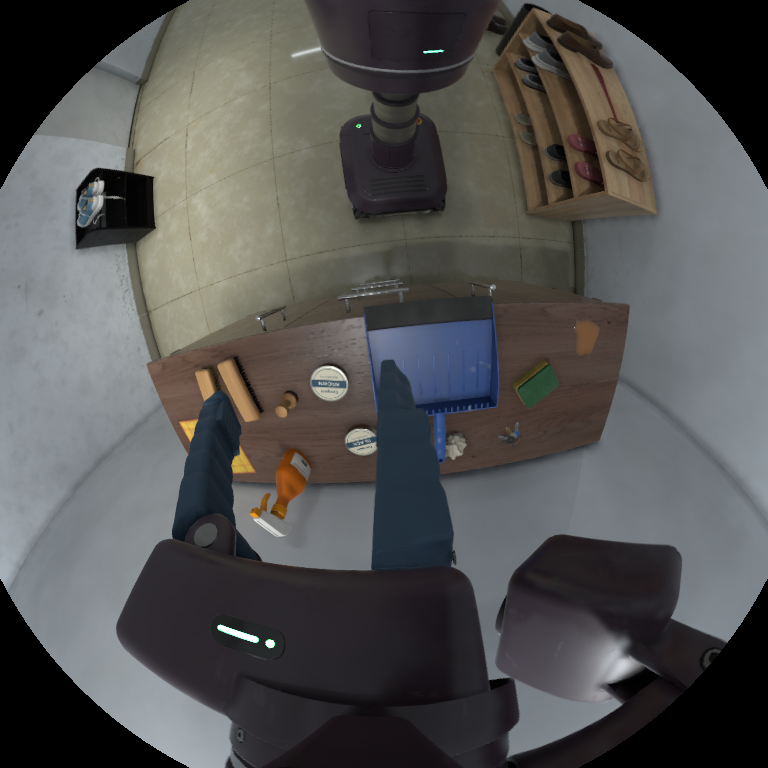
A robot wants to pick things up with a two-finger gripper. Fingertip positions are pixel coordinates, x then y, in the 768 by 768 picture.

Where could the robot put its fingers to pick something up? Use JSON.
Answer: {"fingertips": [[311, 370], [351, 389]]}

